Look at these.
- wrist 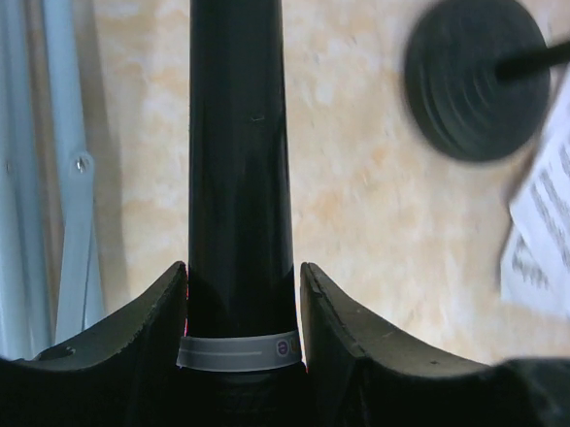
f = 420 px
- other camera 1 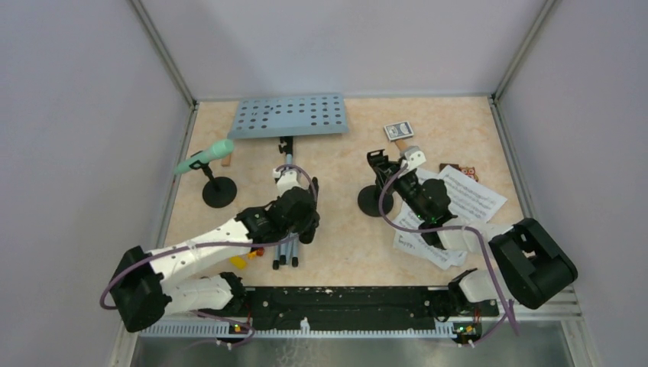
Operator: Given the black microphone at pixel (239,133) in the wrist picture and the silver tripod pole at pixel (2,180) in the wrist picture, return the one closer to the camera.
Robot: black microphone
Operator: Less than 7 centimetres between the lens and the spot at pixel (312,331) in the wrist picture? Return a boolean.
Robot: False
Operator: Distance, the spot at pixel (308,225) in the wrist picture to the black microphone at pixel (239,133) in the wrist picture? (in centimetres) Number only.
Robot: 15.6
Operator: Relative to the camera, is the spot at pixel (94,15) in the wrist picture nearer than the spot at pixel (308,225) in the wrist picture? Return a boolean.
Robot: True
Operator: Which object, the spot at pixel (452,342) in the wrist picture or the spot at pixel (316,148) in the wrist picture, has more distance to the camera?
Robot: spot at pixel (452,342) in the wrist picture
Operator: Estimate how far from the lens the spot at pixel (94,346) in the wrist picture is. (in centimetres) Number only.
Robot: 7.4
